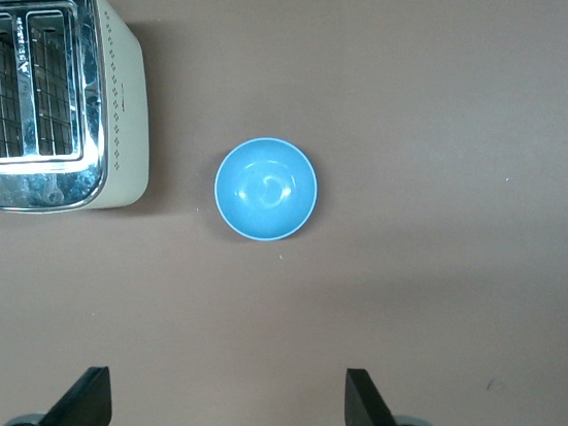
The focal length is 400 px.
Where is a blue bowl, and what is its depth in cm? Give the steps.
Location: (266, 186)
Endpoints: (214, 188), (316, 188)
Apparent span = 316 - 214 = 102 px
Actual span ≈ 14.0 cm
Depth = focal length * actual span / apparent span = 400 * 14.0 / 102 = 54.9 cm
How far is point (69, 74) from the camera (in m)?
0.402
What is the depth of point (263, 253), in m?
0.590
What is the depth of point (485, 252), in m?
0.577
